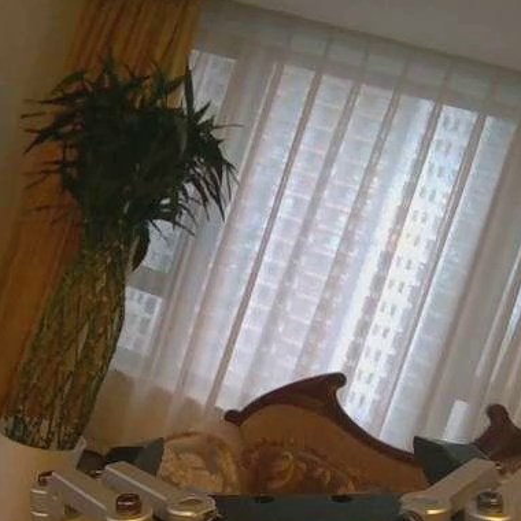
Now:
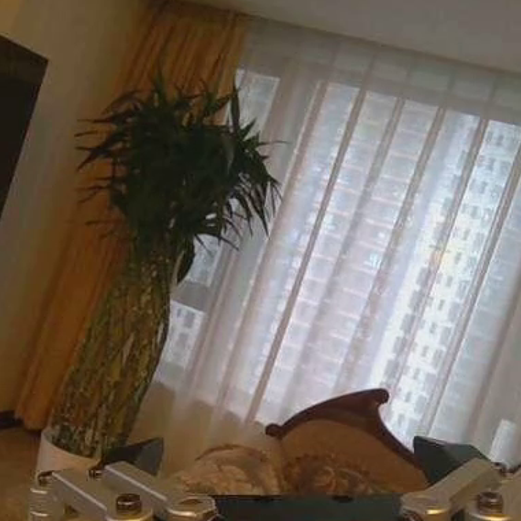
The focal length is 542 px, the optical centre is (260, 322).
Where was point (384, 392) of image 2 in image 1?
[342, 376]
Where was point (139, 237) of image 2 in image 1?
[91, 223]
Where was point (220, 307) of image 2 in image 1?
[178, 293]
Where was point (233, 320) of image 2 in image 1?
[192, 306]
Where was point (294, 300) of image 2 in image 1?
[253, 284]
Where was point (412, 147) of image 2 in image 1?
[368, 131]
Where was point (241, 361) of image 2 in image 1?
[201, 347]
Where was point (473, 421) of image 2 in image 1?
[430, 400]
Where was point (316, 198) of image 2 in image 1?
[274, 181]
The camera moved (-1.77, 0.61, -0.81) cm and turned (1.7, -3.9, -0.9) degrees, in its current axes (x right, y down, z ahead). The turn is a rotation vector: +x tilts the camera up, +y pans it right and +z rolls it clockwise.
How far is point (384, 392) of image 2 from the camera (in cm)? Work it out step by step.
Match in image 1: (342, 376)
Lens distortion: small
Without the rotation = (342, 376) rotated by (-1.7, 3.9, 0.9) degrees = (380, 395)
Parallax in x = 380 − 384 = -4 px, too small to triangulate
Estimated depth ≈ 188.8 cm
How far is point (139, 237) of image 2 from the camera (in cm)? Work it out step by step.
Match in image 1: (91, 223)
Lens distortion: small
Without the rotation = (91, 223) rotated by (-1.7, 3.9, 0.9) degrees = (133, 239)
Parallax in x = 133 − 139 = -6 px, too small to triangulate
Estimated depth ≈ 186.7 cm
